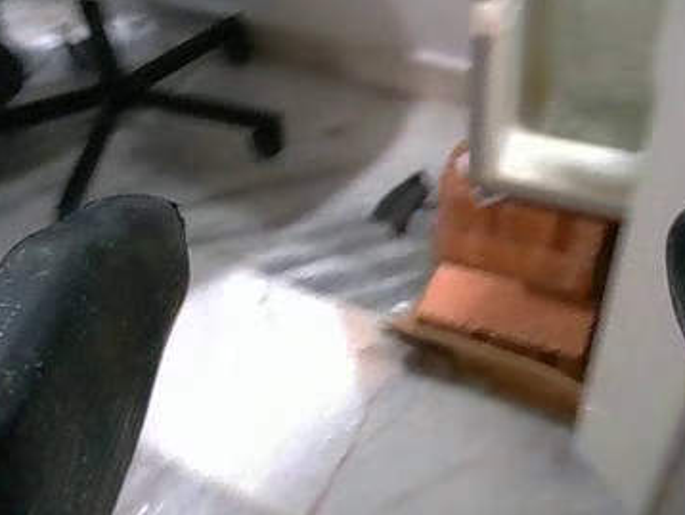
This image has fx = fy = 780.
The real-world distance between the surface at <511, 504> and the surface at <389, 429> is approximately 16.5 cm.
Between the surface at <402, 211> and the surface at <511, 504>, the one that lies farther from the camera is the surface at <402, 211>.
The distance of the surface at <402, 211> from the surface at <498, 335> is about 30.2 cm.
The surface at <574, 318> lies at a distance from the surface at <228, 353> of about 44.9 cm.
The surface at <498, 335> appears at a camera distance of 95.5 cm.
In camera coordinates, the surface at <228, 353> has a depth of 105.7 cm.
